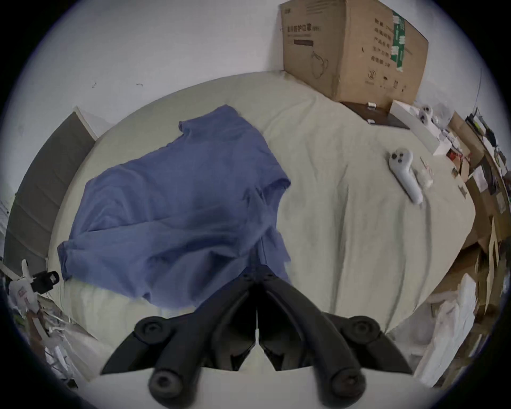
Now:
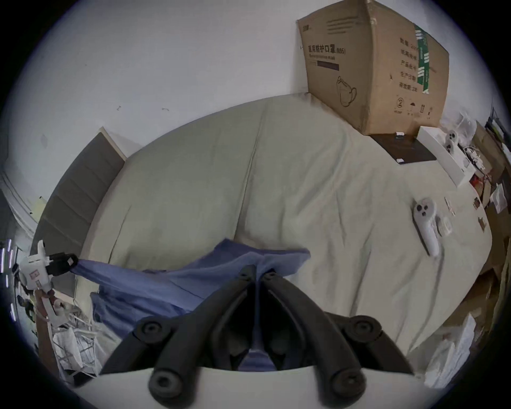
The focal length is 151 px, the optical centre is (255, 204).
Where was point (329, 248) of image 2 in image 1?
[300, 183]
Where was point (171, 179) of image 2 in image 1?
[137, 143]
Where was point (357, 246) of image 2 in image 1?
[332, 182]
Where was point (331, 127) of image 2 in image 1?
[301, 93]
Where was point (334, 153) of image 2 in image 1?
[303, 110]
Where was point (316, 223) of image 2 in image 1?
[284, 161]
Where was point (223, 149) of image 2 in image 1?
[192, 112]
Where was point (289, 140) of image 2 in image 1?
[258, 101]
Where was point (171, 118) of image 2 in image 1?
[143, 94]
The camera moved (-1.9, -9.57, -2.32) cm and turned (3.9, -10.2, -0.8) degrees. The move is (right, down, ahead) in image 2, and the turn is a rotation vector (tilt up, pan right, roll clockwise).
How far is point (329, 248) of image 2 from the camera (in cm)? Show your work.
Match in image 1: (300, 183)
Lens distortion: too large to triangulate
Estimated depth ≈ 24.4 cm
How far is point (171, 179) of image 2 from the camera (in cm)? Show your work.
Match in image 1: (137, 143)
Lens distortion: too large to triangulate
Estimated depth ≈ 49.1 cm
